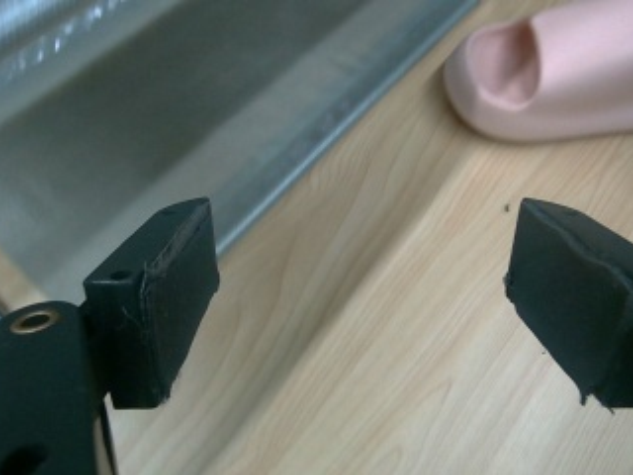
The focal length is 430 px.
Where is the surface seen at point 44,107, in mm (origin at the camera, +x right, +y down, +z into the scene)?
(-219, -105, 351)

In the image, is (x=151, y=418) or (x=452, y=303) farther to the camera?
(x=452, y=303)

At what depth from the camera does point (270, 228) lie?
29.9 cm

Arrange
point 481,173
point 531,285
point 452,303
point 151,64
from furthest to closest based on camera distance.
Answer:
point 151,64 → point 481,173 → point 452,303 → point 531,285

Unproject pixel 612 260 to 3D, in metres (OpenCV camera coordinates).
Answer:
(0.053, 0.004, 0.074)

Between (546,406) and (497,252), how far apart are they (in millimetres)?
99

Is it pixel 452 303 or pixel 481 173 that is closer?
pixel 452 303

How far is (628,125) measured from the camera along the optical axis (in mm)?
316

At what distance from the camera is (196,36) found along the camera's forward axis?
15.07 inches

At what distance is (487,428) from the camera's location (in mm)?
239

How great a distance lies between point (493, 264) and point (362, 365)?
0.111 metres

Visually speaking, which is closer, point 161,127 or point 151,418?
point 151,418

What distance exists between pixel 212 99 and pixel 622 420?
1.168 ft

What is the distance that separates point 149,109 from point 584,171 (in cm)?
34.1

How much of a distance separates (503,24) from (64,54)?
37.0 cm

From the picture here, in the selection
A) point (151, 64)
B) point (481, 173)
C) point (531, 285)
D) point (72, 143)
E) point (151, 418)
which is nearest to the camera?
point (531, 285)

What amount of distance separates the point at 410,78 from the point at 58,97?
0.291 metres

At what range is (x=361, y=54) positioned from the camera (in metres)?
0.368

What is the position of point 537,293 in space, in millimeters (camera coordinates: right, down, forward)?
(49, 13, 93)

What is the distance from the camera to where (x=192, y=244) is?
9.3cm

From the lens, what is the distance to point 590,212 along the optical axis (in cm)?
29.6

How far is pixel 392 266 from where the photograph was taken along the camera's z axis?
0.931ft

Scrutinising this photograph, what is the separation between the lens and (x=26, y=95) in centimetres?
35.7
